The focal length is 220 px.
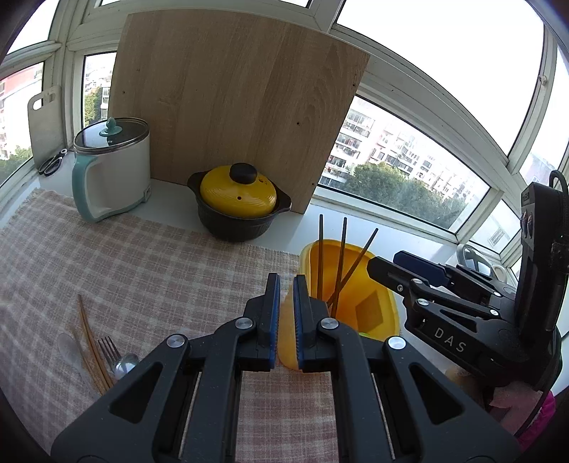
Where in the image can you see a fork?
[108, 349]

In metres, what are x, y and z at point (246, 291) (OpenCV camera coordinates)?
(-0.062, 0.106, 0.337)

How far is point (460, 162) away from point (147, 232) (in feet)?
3.033

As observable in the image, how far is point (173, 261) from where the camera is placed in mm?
327

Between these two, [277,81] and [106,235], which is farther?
[277,81]

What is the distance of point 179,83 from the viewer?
0.343 metres

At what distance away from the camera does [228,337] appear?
0.071 meters

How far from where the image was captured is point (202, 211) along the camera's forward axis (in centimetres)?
36.3

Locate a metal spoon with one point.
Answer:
(125,365)

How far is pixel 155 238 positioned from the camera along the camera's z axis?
1.137 ft

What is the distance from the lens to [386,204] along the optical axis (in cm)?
68.6

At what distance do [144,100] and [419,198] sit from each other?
86.3 cm

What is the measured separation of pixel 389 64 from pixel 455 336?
0.502 m

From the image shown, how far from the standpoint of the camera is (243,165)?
37.8 centimetres

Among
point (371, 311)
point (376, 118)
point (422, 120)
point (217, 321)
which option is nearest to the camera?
point (371, 311)

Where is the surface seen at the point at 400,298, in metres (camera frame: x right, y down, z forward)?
(0.263, 0.169, 0.433)

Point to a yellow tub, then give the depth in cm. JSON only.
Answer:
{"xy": [386, 310], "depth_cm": 23.0}

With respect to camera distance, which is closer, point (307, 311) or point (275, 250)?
point (307, 311)

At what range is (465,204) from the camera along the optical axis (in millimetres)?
681

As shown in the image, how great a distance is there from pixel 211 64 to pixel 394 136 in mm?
503
